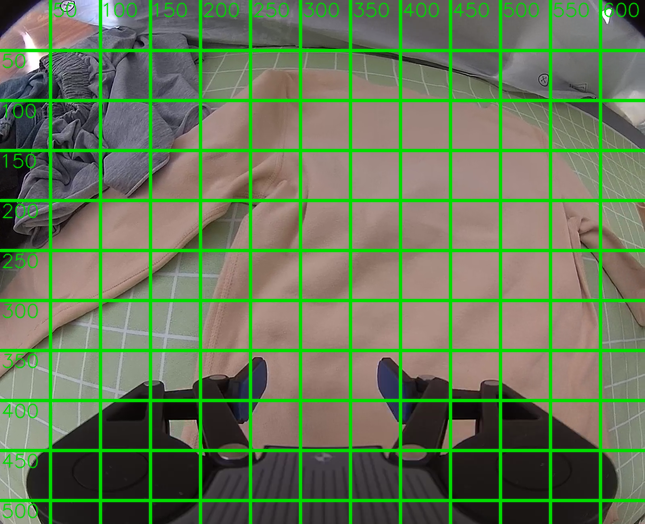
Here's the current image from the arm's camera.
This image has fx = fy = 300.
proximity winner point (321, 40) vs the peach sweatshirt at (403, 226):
the peach sweatshirt at (403, 226)
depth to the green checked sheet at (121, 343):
190 mm
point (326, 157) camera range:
245 mm
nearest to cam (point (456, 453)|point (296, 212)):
point (456, 453)
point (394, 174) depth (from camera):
244 mm
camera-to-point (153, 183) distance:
215 mm
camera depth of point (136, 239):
215 mm
